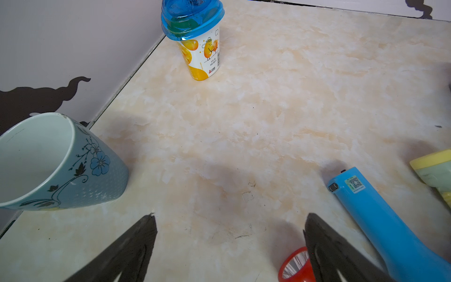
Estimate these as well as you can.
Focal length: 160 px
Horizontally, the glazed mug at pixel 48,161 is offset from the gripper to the left.
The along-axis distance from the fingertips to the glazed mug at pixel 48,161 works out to 3 in.
